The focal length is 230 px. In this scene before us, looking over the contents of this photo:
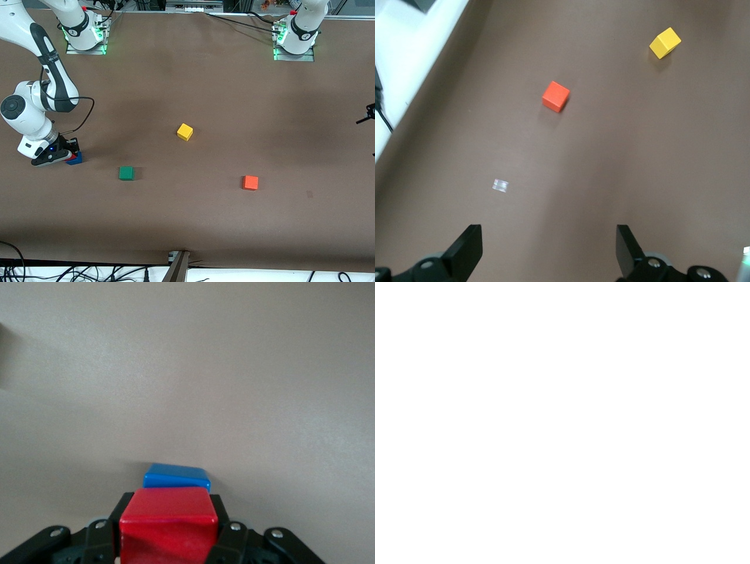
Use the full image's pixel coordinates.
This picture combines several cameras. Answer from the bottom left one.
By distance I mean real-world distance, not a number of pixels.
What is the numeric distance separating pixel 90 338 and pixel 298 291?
204 mm

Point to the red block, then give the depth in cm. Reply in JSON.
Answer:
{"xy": [169, 524], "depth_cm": 11.9}

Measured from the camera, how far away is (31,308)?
8.08 inches

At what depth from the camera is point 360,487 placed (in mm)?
221

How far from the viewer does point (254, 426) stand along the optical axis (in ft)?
0.71

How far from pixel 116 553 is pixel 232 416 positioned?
145 mm

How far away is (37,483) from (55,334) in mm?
137

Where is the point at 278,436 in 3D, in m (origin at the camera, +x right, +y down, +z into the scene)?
(0.086, 0.012, 0.217)

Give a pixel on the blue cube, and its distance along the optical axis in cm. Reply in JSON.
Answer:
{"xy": [176, 477], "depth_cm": 16.6}

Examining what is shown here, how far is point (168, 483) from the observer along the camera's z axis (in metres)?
0.17

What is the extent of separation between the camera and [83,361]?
0.681 ft

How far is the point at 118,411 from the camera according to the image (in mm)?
209

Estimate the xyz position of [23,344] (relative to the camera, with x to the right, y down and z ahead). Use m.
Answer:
(-0.151, -0.073, 0.205)

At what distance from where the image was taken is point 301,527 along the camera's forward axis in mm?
218

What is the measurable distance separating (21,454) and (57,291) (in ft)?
0.50

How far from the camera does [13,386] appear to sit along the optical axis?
20.4 cm
